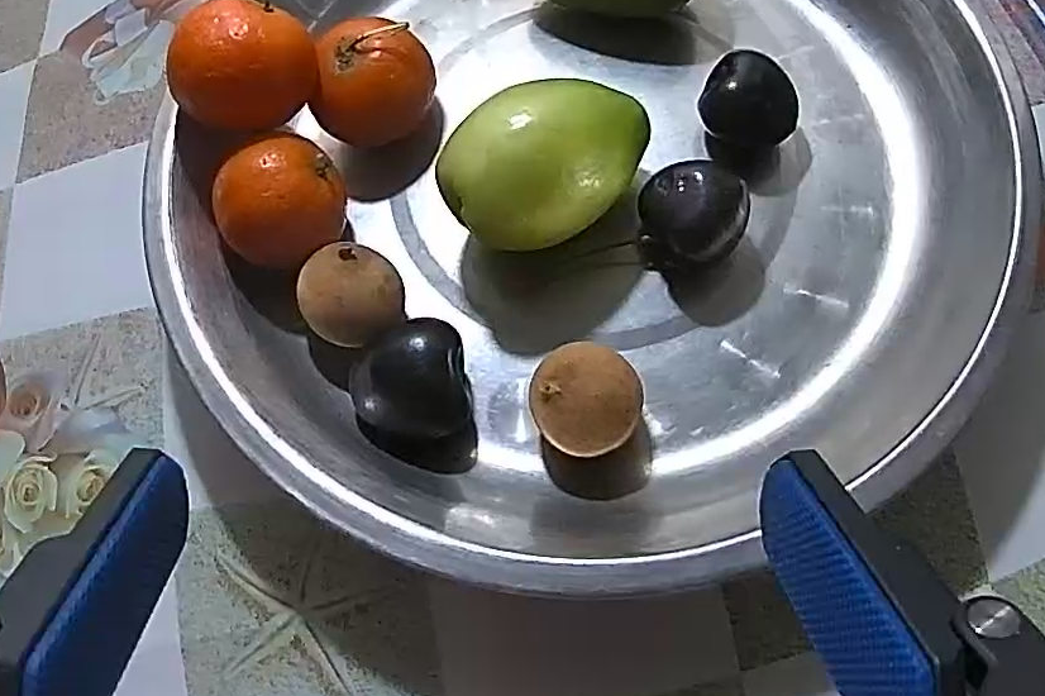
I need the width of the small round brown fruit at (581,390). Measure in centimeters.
2.4 centimetres
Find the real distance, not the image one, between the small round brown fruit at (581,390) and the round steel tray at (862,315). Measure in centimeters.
7.7 centimetres
